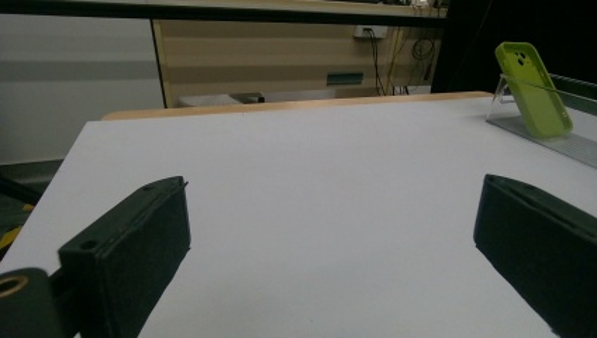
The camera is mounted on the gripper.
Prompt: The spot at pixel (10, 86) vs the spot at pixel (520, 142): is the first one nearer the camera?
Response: Nope

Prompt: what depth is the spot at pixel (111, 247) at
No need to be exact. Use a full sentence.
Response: Measured from the camera, the spot at pixel (111, 247) is 2 inches away.

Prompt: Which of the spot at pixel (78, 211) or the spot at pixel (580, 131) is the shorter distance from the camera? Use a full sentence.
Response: Weighing the spot at pixel (78, 211) against the spot at pixel (580, 131) for camera distance, the nearer is the spot at pixel (78, 211).

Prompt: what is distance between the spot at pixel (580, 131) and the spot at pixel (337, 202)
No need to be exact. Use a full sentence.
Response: A straight line from the spot at pixel (580, 131) to the spot at pixel (337, 202) would be 13 inches long.

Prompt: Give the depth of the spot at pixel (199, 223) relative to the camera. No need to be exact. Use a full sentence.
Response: The spot at pixel (199, 223) lies at roughly 9 inches from the camera.

